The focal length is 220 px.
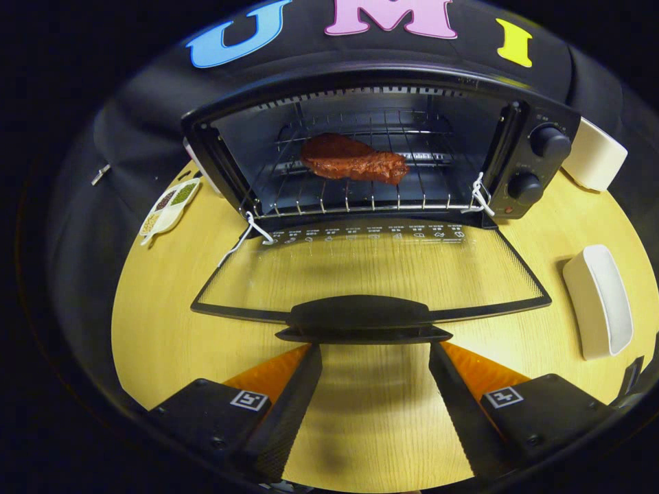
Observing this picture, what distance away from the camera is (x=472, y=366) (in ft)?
0.28

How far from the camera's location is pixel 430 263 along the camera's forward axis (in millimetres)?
206

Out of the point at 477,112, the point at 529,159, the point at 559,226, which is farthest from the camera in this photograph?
the point at 559,226

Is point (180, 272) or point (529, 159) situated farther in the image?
point (180, 272)

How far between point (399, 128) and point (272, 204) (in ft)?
0.78

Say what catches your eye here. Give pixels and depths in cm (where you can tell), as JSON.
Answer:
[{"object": "black toaster oven", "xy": [539, 165], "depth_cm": 11.8}, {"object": "white rectangular dish", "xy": [601, 301]}, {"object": "wire rack", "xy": [353, 199]}]

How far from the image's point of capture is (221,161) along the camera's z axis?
0.18 m

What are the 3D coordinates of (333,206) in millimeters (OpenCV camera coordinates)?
(3, -48, 231)

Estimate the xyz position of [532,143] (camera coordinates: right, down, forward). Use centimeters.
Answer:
(15.3, -10.1, 10.4)

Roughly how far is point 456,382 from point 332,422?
14.3 cm

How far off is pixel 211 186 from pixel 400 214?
35.2 cm

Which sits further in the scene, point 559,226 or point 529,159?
point 559,226

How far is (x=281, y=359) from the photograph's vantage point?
0.12 m

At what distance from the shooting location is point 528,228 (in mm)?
202

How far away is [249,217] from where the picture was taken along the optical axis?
235mm

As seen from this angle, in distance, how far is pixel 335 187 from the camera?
0.27 meters

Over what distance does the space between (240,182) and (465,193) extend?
0.759 feet

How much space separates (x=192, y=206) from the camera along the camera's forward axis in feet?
1.18
